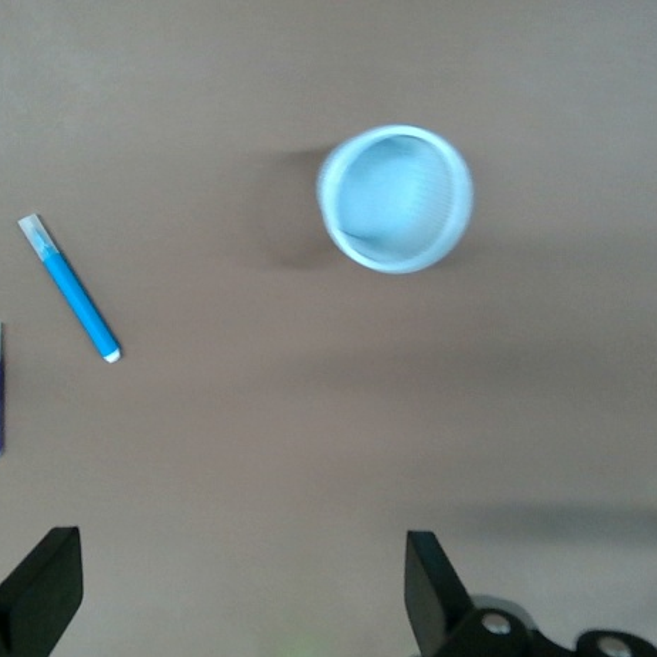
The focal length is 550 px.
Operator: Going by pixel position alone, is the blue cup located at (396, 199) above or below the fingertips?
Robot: The blue cup located at (396, 199) appears above the fingertips in the image.
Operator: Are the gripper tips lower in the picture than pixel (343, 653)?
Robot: No.
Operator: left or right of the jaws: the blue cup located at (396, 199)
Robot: Right, no doubt.
